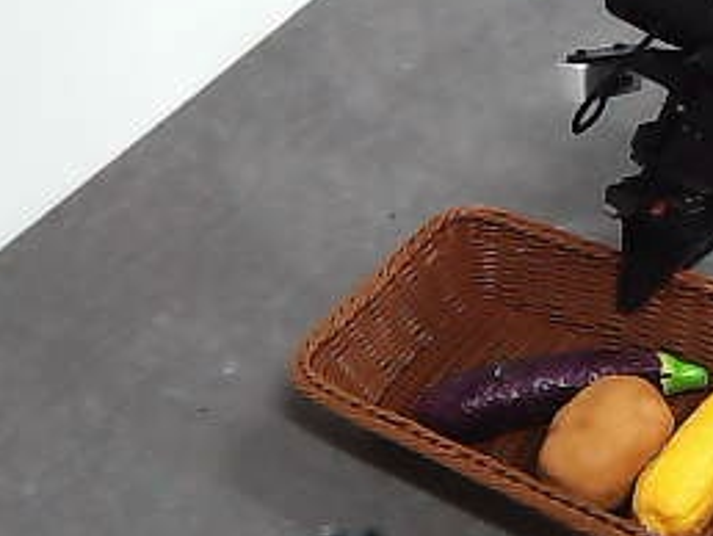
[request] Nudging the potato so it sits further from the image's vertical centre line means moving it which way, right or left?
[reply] right
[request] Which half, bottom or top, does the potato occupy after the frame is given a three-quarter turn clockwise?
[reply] top
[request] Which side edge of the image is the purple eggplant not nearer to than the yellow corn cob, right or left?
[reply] right
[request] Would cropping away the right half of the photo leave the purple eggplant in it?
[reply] no
